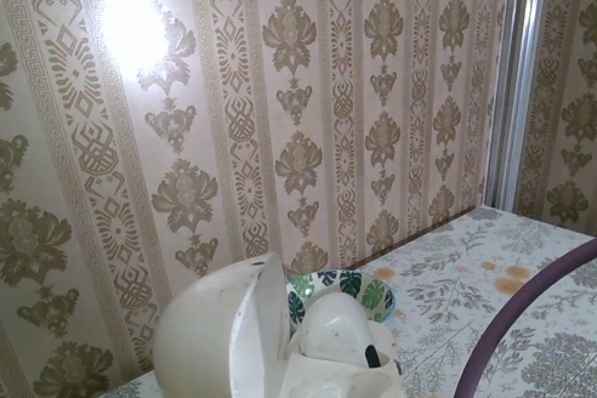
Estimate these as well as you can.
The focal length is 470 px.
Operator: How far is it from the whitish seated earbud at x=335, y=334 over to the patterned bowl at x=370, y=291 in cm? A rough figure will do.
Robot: It comes to 43 cm.
